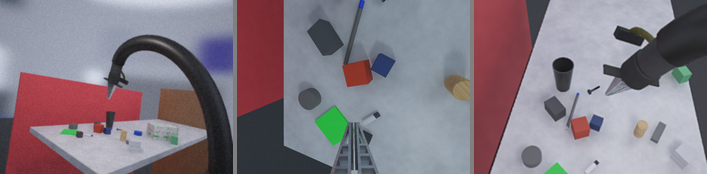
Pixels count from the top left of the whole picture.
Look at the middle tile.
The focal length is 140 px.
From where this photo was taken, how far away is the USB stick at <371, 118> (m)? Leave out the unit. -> 0.341
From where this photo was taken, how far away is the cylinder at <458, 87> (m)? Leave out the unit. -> 0.225
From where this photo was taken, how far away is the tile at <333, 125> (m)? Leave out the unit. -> 0.387
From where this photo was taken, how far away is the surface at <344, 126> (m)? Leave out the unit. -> 0.375
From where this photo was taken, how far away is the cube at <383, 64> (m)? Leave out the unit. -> 0.275
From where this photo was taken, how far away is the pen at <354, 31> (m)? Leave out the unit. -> 0.301
